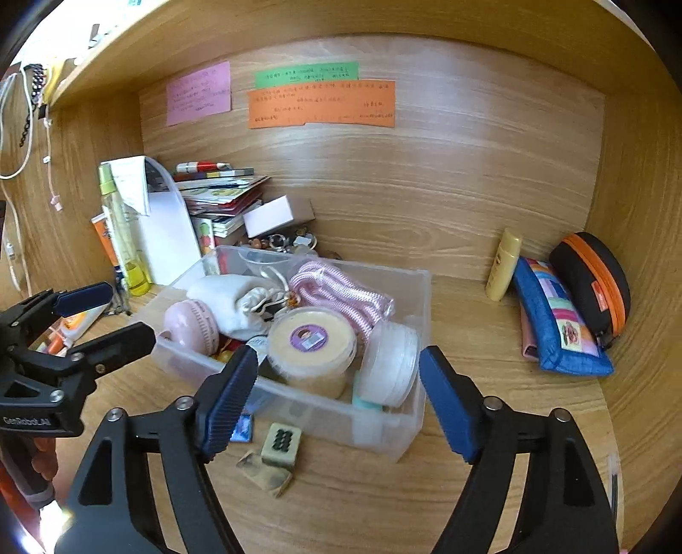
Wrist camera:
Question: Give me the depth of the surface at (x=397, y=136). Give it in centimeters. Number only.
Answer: 29.5

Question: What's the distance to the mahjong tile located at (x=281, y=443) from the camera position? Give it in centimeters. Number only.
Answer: 16.7

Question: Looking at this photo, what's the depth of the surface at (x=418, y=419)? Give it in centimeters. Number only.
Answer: 12.9

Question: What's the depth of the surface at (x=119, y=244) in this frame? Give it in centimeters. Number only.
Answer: 29.4

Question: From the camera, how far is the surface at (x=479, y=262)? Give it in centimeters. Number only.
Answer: 35.8

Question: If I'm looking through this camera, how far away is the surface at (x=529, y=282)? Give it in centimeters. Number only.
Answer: 26.8

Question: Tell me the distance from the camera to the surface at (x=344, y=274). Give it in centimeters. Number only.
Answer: 25.8

